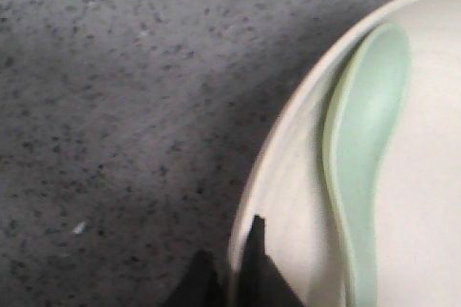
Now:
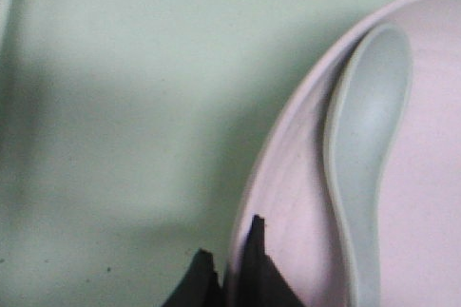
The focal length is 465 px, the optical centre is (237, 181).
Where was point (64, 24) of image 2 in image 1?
out of view
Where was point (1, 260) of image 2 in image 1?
out of view
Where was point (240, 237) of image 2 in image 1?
moved
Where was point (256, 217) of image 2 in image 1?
moved
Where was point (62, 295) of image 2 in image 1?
out of view
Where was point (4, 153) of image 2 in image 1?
out of view
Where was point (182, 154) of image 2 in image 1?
out of view
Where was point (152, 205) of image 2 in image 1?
out of view
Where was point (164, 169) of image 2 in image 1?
out of view
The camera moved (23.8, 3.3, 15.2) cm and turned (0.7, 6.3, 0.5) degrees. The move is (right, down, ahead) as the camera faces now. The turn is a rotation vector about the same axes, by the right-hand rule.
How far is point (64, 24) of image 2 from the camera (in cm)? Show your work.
Match in image 1: out of view, so can't triangulate
Depth ≈ 14.1 cm
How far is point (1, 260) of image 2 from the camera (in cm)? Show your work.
Match in image 1: out of view, so can't triangulate
Depth ≈ 12.4 cm
